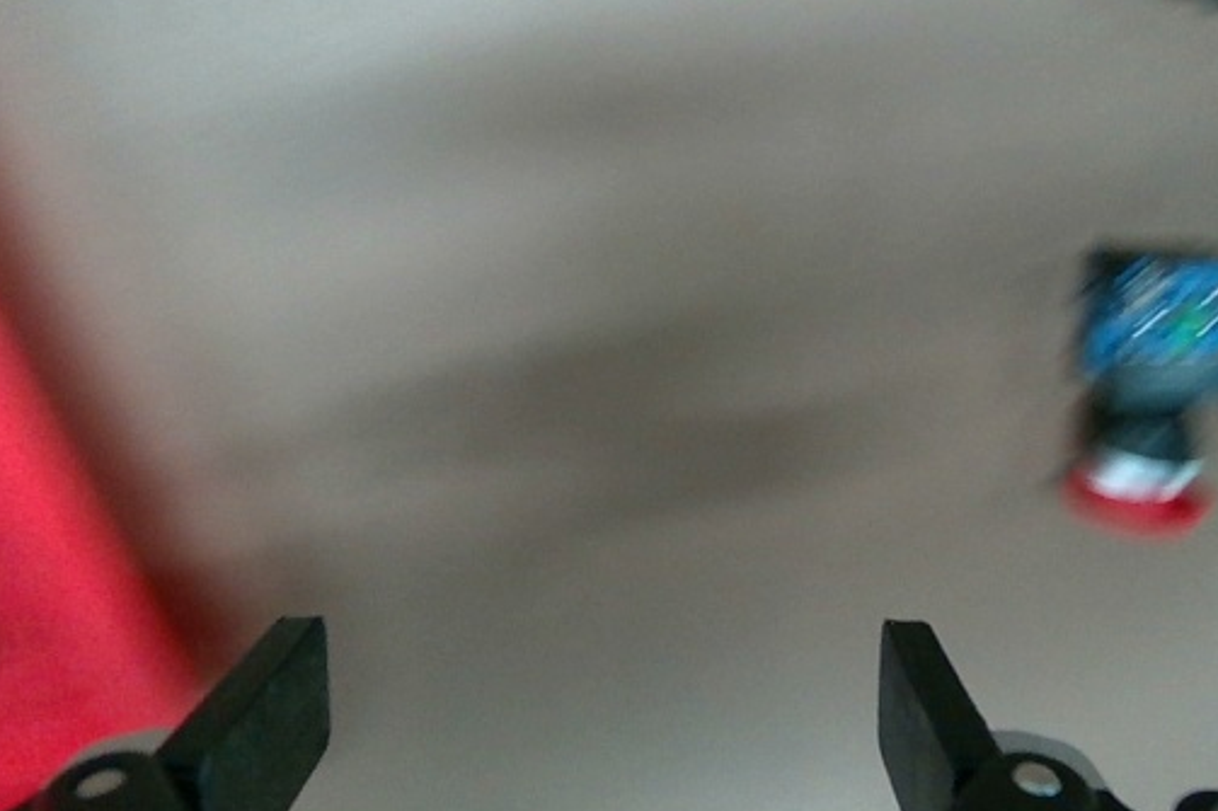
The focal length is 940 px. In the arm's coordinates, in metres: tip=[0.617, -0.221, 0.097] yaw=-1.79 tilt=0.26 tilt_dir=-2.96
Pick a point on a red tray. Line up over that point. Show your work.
Red tray: pixel (73, 662)
Spot straight below the gripper: (588, 390)
Offset right in the image ≈ -0.149 m
Offset up in the image ≈ -0.070 m
Image right, in the arm's axes = (cos(yaw), sin(yaw)) = (cos(-1.79), sin(-1.79)) = (-0.217, -0.976)
Image up, in the arm's axes = (-sin(yaw), cos(yaw)) = (0.976, -0.217)
Move = offset right × image right + offset up × image up = -0.149 × (-0.217, -0.976) + (-0.070) × (0.976, -0.217) = (-0.036, 0.161) m
Target = tip + move = (0.617, -0.221) + (-0.036, 0.161) = (0.581, -0.060) m
Distance to move = √((-0.036)² + 0.161²) = 0.165 m
Already lined up (within 0.02 m)? 0.165 ≥ 0.02, so no
